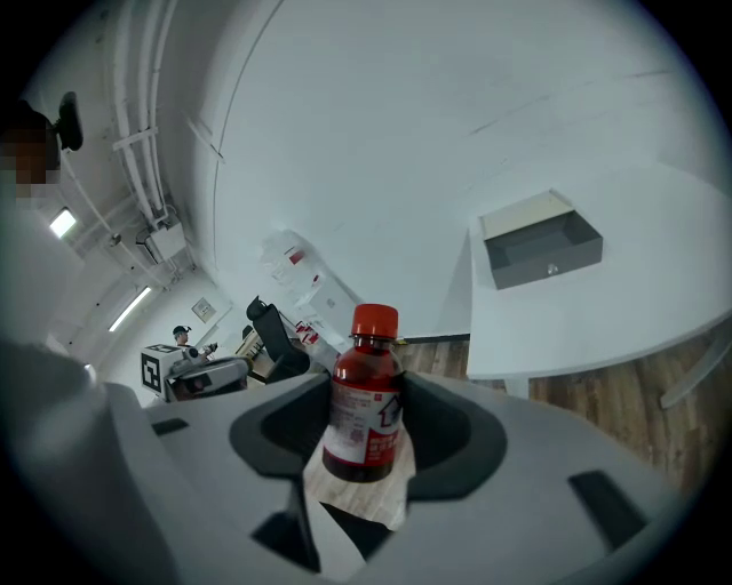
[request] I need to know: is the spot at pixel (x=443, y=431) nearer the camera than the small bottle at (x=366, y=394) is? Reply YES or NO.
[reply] YES
